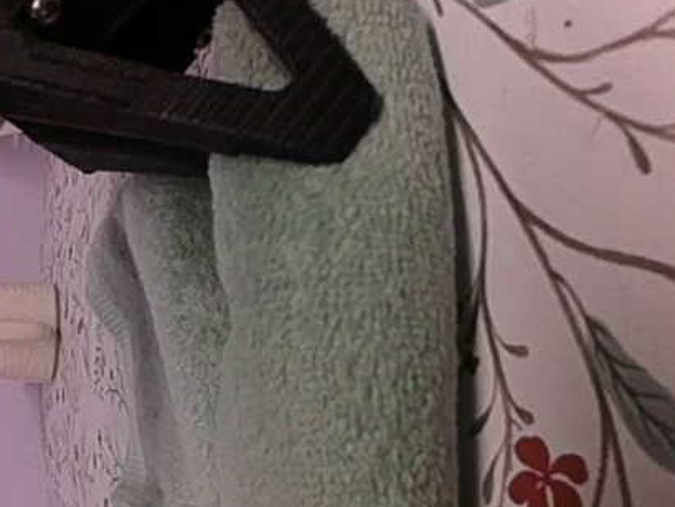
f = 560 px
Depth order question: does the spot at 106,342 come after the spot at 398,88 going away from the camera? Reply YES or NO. YES.
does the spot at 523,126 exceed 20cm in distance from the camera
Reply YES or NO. NO.
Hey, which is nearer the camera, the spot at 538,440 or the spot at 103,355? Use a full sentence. Between the spot at 538,440 and the spot at 103,355, the one closer to the camera is the spot at 538,440.
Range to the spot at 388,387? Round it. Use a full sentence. The spot at 388,387 is at a depth of 8cm.
